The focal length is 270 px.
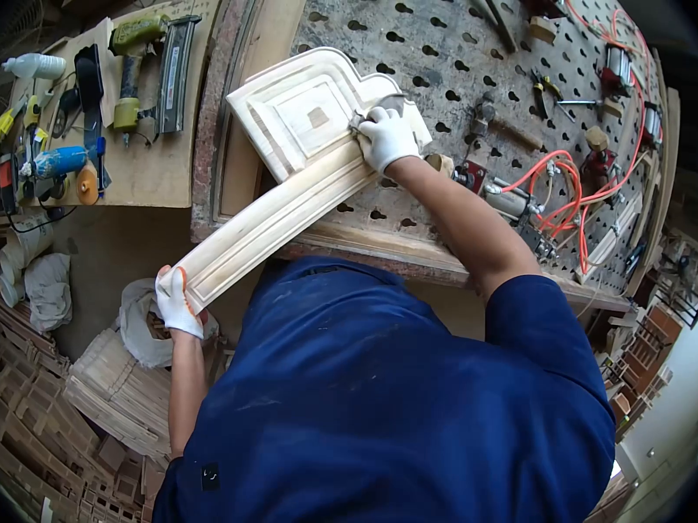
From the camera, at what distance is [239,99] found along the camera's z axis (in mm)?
365

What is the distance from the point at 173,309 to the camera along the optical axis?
375 mm

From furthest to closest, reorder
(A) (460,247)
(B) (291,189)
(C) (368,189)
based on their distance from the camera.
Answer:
(C) (368,189) > (B) (291,189) > (A) (460,247)

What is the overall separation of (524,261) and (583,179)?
78.4cm

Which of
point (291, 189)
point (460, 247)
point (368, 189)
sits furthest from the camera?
point (368, 189)

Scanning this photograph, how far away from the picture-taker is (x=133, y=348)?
1012 mm

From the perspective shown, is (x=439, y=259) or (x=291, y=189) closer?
(x=291, y=189)

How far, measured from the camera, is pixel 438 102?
1.747 ft

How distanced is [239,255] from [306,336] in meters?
0.236

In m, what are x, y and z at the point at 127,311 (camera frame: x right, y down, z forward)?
(-1.188, 0.278, 1.073)

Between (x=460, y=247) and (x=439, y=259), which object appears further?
(x=439, y=259)

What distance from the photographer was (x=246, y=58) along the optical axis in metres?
0.384

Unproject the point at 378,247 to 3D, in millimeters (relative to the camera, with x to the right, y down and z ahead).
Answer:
(68, -32, 621)

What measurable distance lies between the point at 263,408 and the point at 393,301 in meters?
0.222

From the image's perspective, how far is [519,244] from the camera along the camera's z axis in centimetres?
27.9

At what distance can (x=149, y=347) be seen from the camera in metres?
1.061

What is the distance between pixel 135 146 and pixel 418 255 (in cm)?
71.4

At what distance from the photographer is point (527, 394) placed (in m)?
0.141

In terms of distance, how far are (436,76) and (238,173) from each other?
504 mm

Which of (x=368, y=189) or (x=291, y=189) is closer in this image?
(x=291, y=189)

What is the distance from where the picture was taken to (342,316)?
303 millimetres

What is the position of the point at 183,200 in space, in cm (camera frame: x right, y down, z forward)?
(-33.8, -12.4, 46.9)

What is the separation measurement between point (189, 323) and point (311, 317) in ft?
0.778
